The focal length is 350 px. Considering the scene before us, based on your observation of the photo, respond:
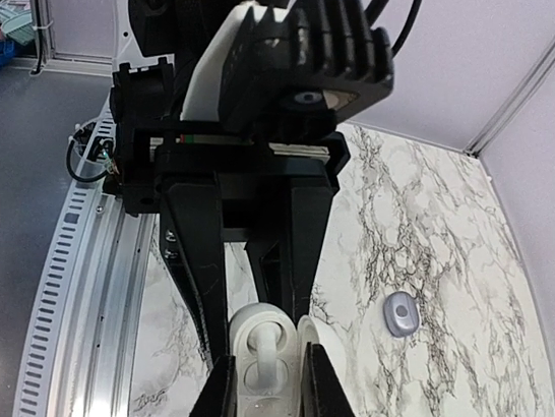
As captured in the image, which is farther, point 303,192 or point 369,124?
point 369,124

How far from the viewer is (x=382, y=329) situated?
1.454ft

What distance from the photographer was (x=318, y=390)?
2.88 inches

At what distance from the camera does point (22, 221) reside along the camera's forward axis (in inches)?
14.57

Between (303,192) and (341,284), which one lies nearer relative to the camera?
(303,192)

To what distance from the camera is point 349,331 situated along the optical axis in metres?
0.427

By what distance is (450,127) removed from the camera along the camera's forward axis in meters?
0.791

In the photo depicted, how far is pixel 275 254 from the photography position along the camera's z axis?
15.5cm

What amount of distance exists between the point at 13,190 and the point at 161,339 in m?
0.290

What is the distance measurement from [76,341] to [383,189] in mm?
517

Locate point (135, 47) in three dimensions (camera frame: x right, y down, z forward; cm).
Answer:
(-15.7, -18.0, 34.1)

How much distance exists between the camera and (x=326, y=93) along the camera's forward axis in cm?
7.6

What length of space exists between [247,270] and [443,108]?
61.2cm

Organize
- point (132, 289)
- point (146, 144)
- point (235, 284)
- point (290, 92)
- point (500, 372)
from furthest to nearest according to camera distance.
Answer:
point (500, 372) → point (235, 284) → point (132, 289) → point (146, 144) → point (290, 92)

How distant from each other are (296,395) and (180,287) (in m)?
0.071

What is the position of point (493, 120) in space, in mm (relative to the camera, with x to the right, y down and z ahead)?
(556, -215, 763)

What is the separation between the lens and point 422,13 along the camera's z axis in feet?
1.786

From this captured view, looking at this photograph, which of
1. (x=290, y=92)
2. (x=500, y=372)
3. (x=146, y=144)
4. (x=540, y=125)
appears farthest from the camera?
(x=540, y=125)

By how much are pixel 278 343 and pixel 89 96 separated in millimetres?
564

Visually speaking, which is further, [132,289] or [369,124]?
[369,124]

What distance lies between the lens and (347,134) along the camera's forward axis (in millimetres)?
648

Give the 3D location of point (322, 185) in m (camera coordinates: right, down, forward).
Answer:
(0.018, -0.009, 0.141)

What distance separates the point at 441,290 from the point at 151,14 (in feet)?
1.746
